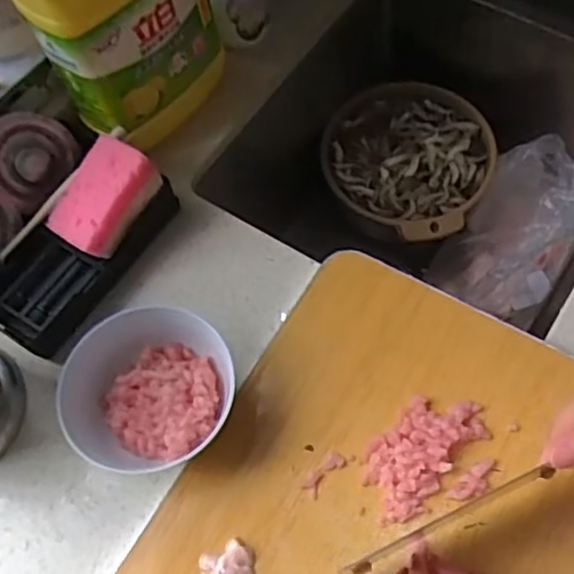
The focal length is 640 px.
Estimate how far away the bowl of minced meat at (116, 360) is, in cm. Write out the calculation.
Edges: (56, 390), (235, 390)
Physical size ≈ 13.3 cm
Size in pixels = 235 − 56 = 179 px
Distance = focal length × physical size ÷ size in pixels = 640 × 13.3 ÷ 179 = 47.6 cm
